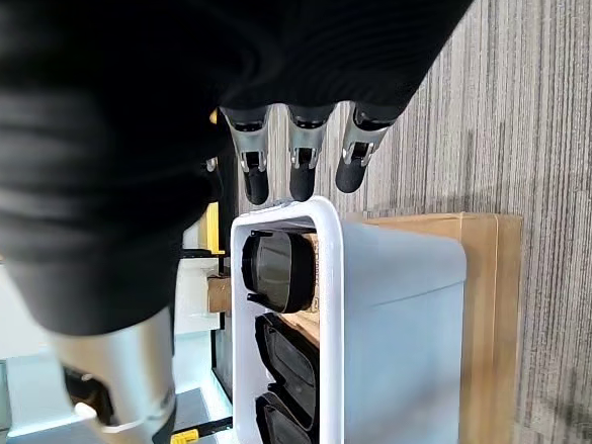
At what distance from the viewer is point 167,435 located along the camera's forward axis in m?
0.082

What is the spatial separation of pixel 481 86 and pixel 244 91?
0.621 metres

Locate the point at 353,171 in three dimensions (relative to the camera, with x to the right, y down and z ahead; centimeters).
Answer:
(2.9, -2.5, 16.4)

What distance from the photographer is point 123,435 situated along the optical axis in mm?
69

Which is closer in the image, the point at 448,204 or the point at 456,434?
the point at 456,434

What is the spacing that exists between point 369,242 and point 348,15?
29.9cm

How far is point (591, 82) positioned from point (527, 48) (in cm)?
11.2

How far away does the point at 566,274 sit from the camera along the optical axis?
1.488ft

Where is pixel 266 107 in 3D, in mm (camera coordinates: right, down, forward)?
(-11, -43, 125)

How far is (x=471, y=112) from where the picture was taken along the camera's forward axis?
587 millimetres

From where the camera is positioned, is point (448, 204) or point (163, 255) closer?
point (163, 255)

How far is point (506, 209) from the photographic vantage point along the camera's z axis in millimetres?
529

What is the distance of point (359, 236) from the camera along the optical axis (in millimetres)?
343

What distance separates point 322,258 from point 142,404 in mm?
255

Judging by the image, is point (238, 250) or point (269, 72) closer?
point (269, 72)

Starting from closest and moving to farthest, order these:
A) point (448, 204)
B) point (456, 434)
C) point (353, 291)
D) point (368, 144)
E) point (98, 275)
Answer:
point (98, 275) < point (368, 144) < point (353, 291) < point (456, 434) < point (448, 204)

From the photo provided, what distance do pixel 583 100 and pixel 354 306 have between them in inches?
16.54

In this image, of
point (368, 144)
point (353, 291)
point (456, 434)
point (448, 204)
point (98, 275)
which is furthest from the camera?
point (448, 204)

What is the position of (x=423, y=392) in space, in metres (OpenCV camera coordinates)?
(0.160, 0.215, 0.396)

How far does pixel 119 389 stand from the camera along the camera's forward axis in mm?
66

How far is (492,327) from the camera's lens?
49.4 centimetres

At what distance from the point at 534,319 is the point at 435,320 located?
0.192m

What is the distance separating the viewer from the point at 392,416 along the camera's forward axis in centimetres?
35.6
